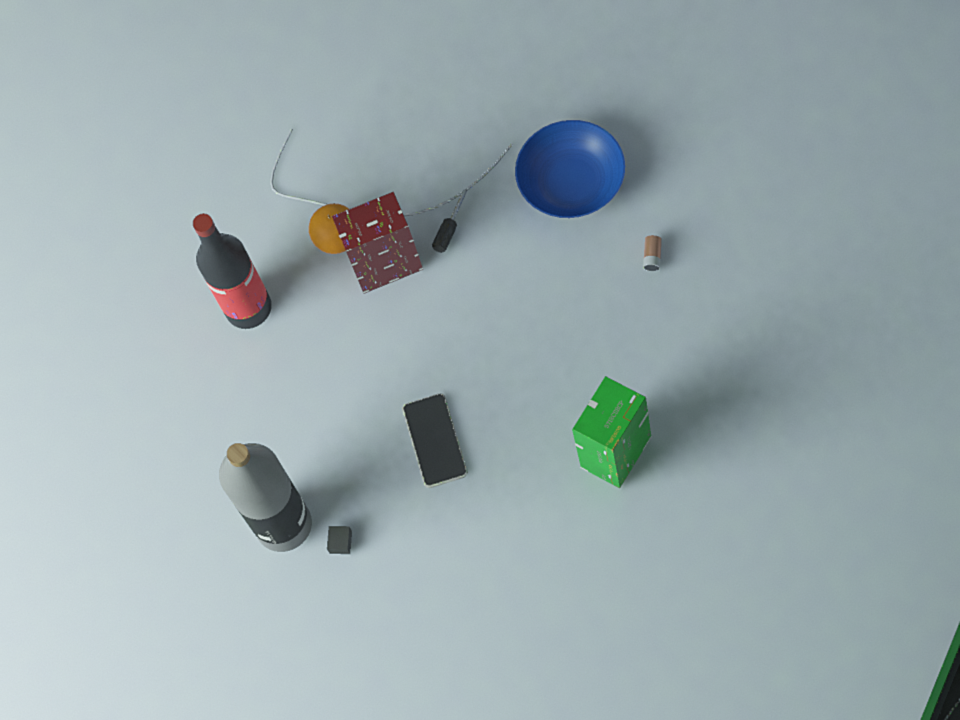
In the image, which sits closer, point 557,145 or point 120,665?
point 120,665

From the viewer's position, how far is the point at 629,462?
3.177m

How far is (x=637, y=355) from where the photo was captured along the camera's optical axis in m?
3.280

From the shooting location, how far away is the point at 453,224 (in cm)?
338.1

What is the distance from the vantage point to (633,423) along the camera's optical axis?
3085mm

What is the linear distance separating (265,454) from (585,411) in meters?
0.459

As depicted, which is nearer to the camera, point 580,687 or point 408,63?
point 580,687

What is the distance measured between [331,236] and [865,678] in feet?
3.445

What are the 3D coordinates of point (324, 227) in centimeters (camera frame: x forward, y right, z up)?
(334.9, -24.1, 20.6)

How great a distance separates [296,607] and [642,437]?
1.869ft

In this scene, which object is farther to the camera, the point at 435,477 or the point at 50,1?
the point at 50,1

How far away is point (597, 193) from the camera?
338.8cm

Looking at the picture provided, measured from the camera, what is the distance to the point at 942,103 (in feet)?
11.096

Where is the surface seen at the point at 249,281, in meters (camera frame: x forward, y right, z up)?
(3.258, -0.348, 0.119)

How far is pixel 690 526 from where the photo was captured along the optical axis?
10.387ft

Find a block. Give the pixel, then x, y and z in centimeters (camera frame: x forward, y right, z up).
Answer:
[339,540], at (319.8, -20.8, -26.8)

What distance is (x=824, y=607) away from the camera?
309.5cm

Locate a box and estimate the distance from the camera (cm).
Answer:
(378,242), 324.6 cm

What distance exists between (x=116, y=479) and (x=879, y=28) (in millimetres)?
1399
